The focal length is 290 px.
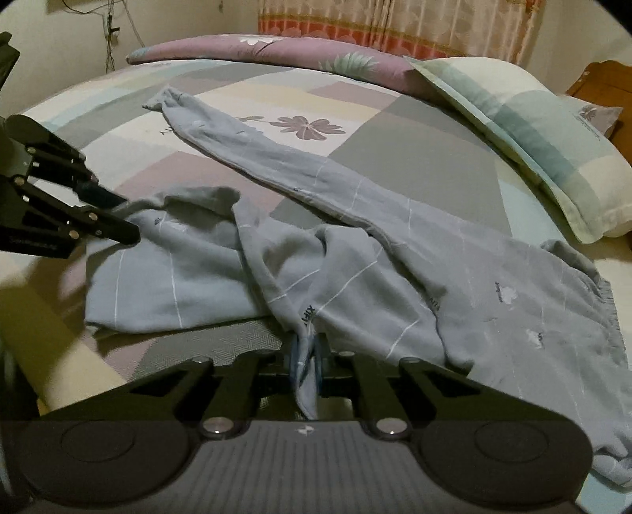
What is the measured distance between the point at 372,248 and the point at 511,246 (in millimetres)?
160

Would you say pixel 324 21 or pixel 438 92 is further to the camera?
pixel 324 21

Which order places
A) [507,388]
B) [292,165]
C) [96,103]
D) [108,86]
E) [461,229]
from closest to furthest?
[507,388], [461,229], [292,165], [96,103], [108,86]

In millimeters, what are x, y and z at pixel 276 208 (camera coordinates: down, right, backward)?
(-56, -27, -256)

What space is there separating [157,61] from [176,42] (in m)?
0.121

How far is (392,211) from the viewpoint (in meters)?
0.239

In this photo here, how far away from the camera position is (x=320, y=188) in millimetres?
262

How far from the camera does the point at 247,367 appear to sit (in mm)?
85

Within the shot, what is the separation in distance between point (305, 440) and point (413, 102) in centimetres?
81.1

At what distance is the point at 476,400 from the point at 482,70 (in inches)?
31.44

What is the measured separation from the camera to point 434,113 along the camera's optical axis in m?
0.600

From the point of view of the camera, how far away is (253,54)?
31.65 inches

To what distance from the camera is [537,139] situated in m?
0.376

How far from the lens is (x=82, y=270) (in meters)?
0.186

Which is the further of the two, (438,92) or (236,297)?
(438,92)

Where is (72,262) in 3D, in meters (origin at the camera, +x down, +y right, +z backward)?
(-0.008, -0.196, -0.188)

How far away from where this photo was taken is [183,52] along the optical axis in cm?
88.4

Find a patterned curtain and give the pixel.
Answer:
[395, 24]
